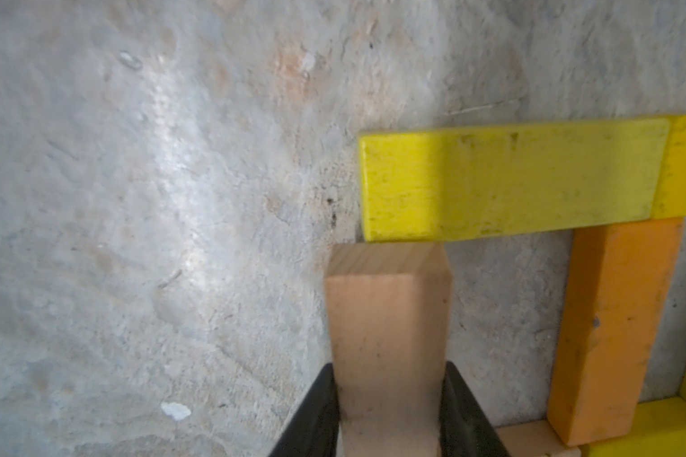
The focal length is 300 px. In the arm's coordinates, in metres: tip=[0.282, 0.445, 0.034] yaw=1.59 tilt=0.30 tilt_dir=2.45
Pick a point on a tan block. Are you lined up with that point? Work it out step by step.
Tan block: at (386, 319)
Going straight down, the gripper lands at: (385, 376)
Offset right in the image ~ -0.003 m
Offset up in the image ~ 0.026 m
Image right, in the arm's axes = (cos(yaw), sin(yaw)) = (cos(1.59), sin(1.59)) = (-0.019, 1.000)
Image up, in the arm's axes = (-sin(yaw), cos(yaw)) = (-1.000, -0.019)
Move = offset right * image right + offset up * image up = -0.003 * (-0.019, 1.000) + 0.026 * (-1.000, -0.019) = (-0.026, -0.003) m
New position = tip + move = (0.282, 0.445) + (-0.026, -0.003) = (0.256, 0.442) m
Length of the move = sqrt((-0.026)**2 + (-0.003)**2) = 0.026 m
Lined up (within 0.02 m)? 0.026 >= 0.02, so no
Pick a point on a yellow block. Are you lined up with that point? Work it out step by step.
Yellow block: at (507, 178)
Going straight down, the gripper lands at: (385, 376)
Offset right in the image ~ 0.034 m
Offset up in the image ~ 0.057 m
Image right, in the arm's axes = (cos(yaw), sin(yaw)) = (cos(1.59), sin(1.59)) = (-0.019, 1.000)
Image up, in the arm's axes = (-sin(yaw), cos(yaw)) = (-1.000, -0.019)
Move = offset right * image right + offset up * image up = 0.034 * (-0.019, 1.000) + 0.057 * (-1.000, -0.019) = (-0.058, 0.033) m
New position = tip + move = (0.282, 0.445) + (-0.058, 0.033) = (0.224, 0.478) m
Length of the move = sqrt((-0.058)**2 + 0.033**2) = 0.067 m
Lined up (within 0.02 m)? 0.067 >= 0.02, so no
